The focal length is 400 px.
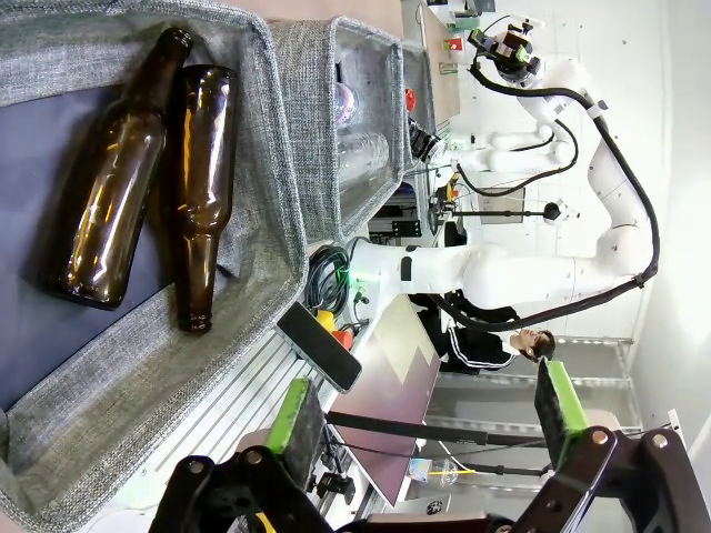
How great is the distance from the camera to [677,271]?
2563 millimetres

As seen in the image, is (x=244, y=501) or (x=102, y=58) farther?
(x=102, y=58)

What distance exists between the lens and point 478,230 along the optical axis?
10.689ft

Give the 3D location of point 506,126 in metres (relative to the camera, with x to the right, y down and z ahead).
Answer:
(1.187, -1.157, 2.891)

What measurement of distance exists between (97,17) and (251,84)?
0.462ft

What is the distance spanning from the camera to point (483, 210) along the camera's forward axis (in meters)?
2.648

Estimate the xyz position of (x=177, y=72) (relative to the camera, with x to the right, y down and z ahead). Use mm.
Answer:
(-122, -137, 233)

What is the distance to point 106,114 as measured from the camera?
198mm

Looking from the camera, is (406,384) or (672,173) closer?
(406,384)

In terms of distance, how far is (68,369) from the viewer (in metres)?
0.199

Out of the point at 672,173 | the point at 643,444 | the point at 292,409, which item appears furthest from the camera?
the point at 672,173

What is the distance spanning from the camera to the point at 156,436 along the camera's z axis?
0.179 metres

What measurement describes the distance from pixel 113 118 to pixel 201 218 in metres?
0.091

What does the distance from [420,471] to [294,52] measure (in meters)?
1.166

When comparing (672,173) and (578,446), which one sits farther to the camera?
(672,173)

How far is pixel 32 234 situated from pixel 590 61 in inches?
139.13

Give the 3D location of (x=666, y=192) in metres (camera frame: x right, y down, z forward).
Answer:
(2.628, -0.677, 2.647)

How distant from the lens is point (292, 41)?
0.304m

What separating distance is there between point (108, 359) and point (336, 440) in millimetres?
612

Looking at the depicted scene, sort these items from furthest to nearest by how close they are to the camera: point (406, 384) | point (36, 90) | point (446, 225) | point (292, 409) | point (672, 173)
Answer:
point (672, 173) > point (446, 225) > point (406, 384) > point (36, 90) > point (292, 409)

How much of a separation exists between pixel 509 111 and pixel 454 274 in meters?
2.539

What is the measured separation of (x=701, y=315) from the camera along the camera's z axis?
2198mm

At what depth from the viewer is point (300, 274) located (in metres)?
0.332
